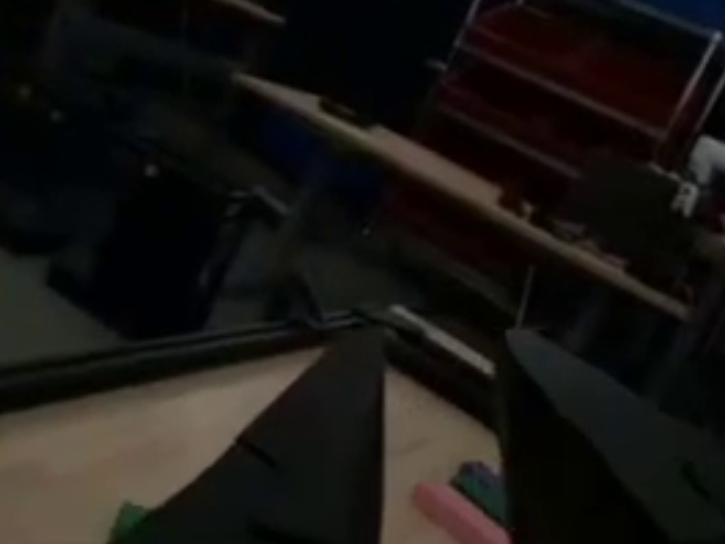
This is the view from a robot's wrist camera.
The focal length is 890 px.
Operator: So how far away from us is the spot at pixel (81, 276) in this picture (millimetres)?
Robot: 2760
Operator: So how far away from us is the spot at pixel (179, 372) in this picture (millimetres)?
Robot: 621
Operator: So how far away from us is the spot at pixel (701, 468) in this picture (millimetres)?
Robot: 70
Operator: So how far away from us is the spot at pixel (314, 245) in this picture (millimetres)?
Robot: 4375
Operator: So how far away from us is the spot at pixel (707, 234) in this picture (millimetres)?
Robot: 2660
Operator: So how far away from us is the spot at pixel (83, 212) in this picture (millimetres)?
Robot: 2850
